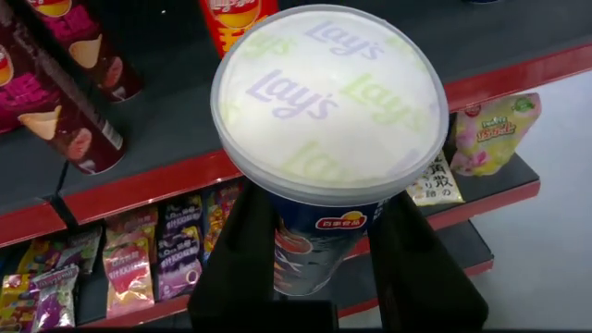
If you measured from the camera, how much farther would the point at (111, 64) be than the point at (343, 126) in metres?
0.356m
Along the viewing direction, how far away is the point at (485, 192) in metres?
0.734m
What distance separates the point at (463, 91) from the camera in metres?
0.388m
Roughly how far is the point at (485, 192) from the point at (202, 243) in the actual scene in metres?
0.708m
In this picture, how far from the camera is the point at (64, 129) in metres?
0.322m
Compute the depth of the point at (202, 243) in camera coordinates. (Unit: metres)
0.755m
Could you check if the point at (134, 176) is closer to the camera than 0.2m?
no
